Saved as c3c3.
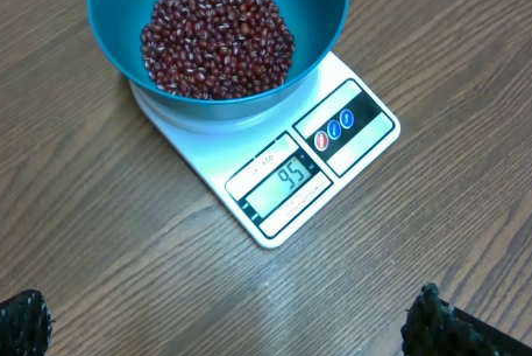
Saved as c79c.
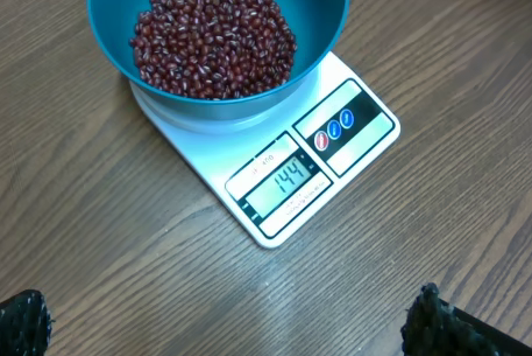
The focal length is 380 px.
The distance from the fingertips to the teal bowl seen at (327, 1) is 24 cm.
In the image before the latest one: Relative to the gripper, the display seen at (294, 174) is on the right.
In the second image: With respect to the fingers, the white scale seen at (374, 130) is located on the right.
